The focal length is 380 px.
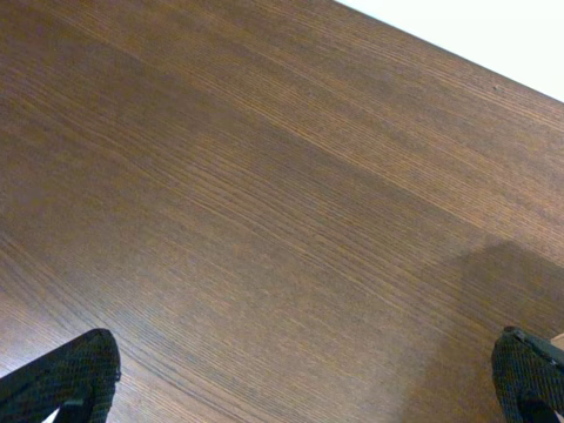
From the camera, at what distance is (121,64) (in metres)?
0.422

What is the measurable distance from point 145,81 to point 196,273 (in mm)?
211

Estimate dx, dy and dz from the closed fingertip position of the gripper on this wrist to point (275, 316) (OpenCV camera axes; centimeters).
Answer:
(-1.2, 6.6, 27.1)

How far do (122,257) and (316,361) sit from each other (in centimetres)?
21.7

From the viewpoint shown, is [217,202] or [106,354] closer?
[106,354]

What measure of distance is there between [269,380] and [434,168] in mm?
257

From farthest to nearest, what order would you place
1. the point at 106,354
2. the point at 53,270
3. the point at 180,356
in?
the point at 53,270, the point at 180,356, the point at 106,354

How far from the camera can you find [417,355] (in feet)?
1.131

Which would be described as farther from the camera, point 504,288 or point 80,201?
point 80,201

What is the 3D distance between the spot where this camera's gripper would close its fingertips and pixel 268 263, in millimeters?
279

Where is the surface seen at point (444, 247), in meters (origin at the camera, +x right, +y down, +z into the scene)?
(0.156, 0.034, 0.354)

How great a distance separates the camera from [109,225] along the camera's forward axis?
0.399 metres

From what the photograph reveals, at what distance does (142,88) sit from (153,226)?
0.485 ft

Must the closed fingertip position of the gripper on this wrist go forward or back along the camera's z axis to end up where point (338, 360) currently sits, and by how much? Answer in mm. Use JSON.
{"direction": "forward", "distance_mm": 258}

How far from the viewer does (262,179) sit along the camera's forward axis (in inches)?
15.17

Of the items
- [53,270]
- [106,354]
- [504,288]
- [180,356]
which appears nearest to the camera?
[106,354]

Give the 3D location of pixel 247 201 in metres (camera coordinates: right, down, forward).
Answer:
(-0.034, -0.010, 0.384)

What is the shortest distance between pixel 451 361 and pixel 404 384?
0.160 ft

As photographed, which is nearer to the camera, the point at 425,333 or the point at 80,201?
the point at 425,333

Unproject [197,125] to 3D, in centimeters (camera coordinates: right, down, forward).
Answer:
(-8.6, -8.9, 40.2)

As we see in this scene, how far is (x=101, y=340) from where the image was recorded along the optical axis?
91mm

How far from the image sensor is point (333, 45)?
0.395 metres

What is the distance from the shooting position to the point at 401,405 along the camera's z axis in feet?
1.118

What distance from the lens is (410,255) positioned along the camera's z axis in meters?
0.357

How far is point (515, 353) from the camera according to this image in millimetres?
82

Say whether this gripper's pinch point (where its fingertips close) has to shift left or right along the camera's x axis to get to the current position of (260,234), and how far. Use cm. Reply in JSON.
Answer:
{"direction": "left", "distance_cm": 2.7}

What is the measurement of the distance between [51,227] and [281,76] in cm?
28.3
